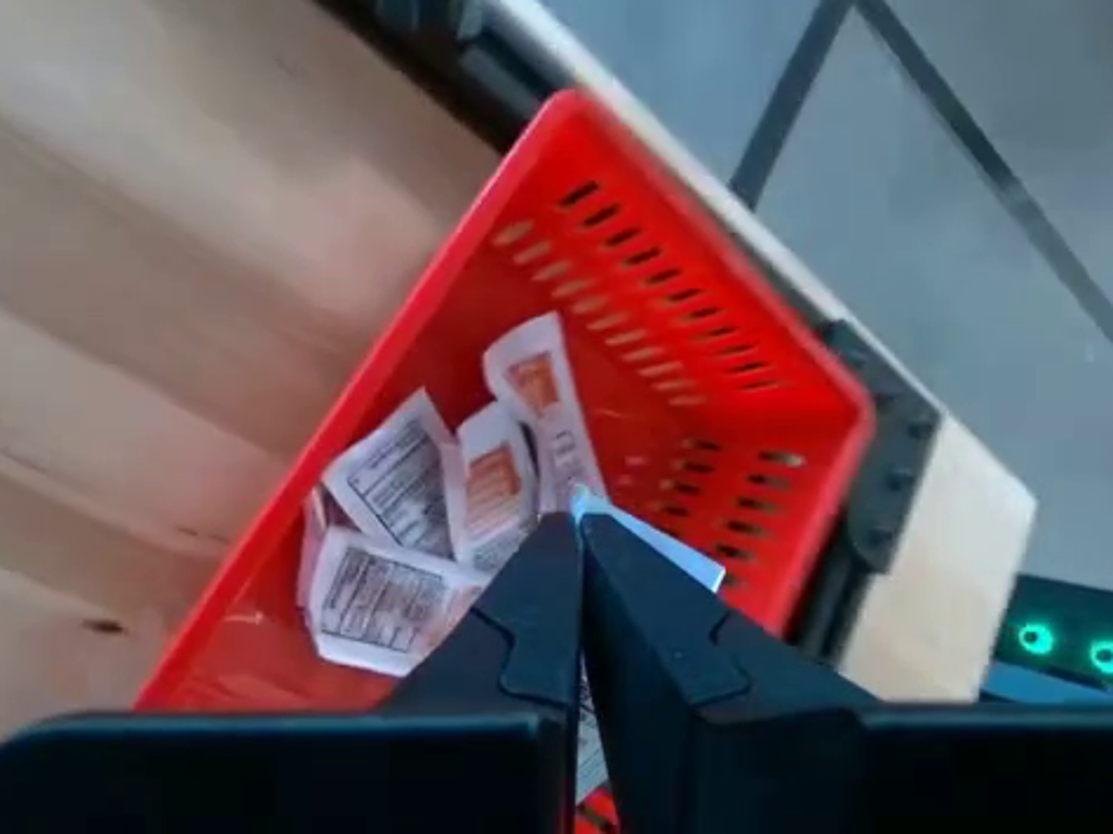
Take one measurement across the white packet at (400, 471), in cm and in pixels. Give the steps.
Actual size ≈ 2.9 cm
Endpoints: (370, 435), (447, 527)
Apparent size = √((447 − 370)² + (527 − 435)²) = 120 px
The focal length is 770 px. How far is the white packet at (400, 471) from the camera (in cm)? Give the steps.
Distance from the camera = focal length × actual size / apparent size = 770 × 2.9 / 120 = 18.6 cm
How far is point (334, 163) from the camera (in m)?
0.178
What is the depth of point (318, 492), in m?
0.174
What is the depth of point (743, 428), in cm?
21.0
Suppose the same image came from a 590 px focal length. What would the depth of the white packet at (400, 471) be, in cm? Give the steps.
Distance from the camera = focal length × actual size / apparent size = 590 × 2.9 / 120 = 14.3 cm
